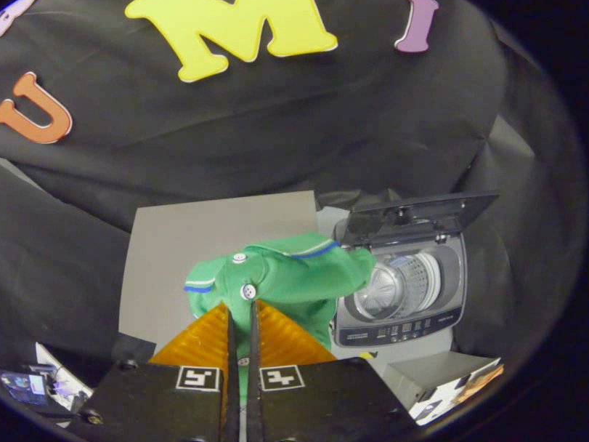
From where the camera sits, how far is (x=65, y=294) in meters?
0.587

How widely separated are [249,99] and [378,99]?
1.257 feet

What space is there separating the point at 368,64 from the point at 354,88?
3.92 inches

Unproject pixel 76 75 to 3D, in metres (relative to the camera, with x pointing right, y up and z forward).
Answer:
(-0.470, 0.391, 0.237)

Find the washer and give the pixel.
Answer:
(402, 316)

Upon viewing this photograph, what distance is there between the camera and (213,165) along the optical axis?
0.781 meters

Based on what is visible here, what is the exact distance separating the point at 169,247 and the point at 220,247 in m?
0.099

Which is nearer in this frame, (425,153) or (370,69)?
(370,69)

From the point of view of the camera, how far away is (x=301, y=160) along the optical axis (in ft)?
2.804

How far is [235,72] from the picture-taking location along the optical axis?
40.4 centimetres

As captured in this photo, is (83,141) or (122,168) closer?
(83,141)

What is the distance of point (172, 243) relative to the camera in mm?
369

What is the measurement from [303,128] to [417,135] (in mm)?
484

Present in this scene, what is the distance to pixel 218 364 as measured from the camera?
0.070 m

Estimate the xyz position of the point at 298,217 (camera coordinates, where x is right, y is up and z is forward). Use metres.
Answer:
(0.007, 0.006, 0.371)

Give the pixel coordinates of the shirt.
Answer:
(293, 276)

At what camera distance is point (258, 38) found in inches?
12.41

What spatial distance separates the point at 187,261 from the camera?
0.353 m

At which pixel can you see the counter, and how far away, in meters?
(166, 251), 0.364 meters

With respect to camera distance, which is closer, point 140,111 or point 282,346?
point 282,346
